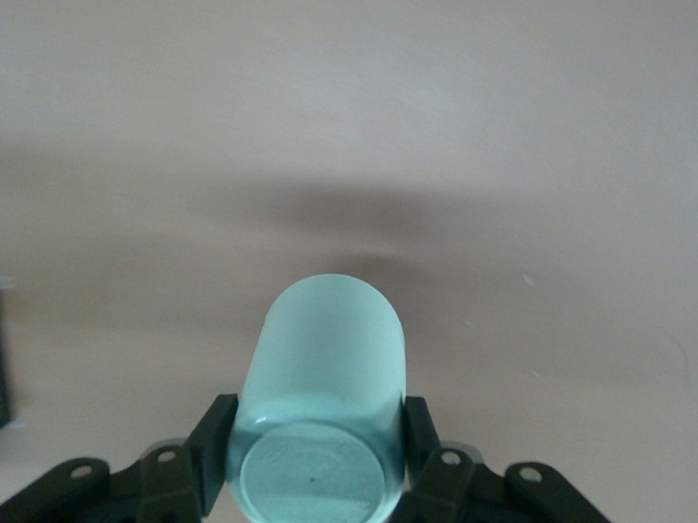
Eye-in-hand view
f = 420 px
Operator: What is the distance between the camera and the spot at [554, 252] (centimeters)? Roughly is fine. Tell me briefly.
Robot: 32 cm, roughly.
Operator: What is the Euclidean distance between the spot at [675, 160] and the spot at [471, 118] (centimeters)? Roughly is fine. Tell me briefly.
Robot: Estimated: 15 cm.
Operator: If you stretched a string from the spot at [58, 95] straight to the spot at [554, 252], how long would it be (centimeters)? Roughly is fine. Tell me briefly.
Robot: Best guess: 38 cm.
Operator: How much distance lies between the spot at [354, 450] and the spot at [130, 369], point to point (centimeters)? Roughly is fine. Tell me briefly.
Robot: approx 30 cm
